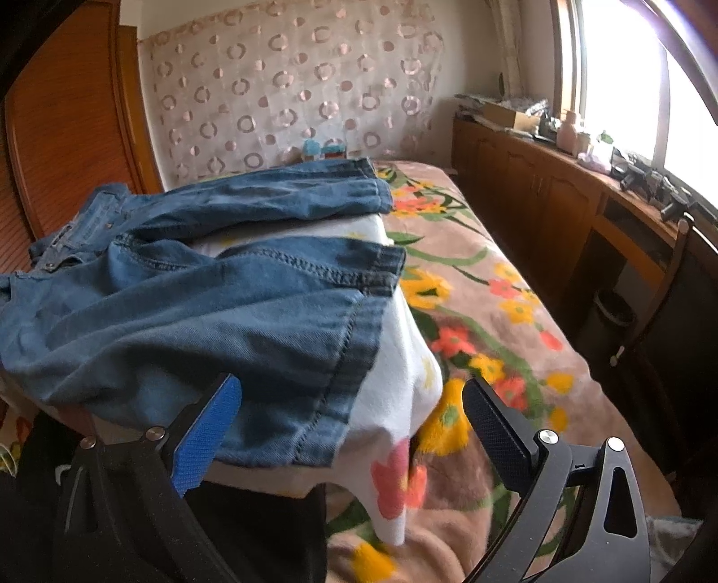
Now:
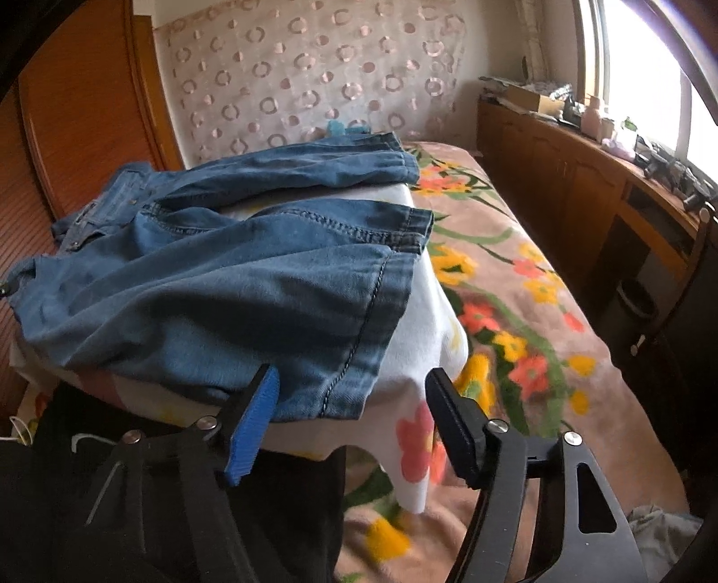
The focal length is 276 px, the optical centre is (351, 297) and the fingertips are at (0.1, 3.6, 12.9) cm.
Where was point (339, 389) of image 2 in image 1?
[311, 438]
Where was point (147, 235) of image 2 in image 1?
[121, 267]
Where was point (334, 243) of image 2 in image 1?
[305, 286]
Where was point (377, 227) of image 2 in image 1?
[348, 267]
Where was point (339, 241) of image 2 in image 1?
[310, 283]
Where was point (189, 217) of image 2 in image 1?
[161, 251]
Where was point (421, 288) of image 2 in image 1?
[393, 330]
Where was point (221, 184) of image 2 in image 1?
[194, 216]
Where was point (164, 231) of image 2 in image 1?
[137, 263]
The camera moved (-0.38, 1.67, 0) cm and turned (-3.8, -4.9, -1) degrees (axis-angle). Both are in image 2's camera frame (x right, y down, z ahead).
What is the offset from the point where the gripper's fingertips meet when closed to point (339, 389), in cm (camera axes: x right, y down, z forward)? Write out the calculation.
Match in image 1: (311, 438)
Lens distortion: too large to triangulate
Depth ≈ 11.5 cm
Right of the camera ≈ -0.5 cm
Down from the camera ≈ 4.0 cm
From the fingertips = (right, down, depth) − fingertips = (-0.5, 4.0, 11.5) − (0.1, 3.6, 12.9) = (-0.6, 0.4, -1.4) cm
If I closed now, would that point be between the fingertips? yes
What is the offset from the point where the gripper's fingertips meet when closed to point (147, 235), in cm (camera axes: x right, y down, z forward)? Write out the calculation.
Match in image 1: (121, 267)
Lens distortion: too large to triangulate
Depth ≈ 22.9 cm
Right of the camera ≈ -21.6 cm
Down from the camera ≈ -6.6 cm
From the fingertips = (right, down, depth) − fingertips = (-21.6, -6.6, 22.9) − (0.1, 3.6, 12.9) = (-21.7, -10.2, 10.0) cm
If I closed now, would that point be between the fingertips? no
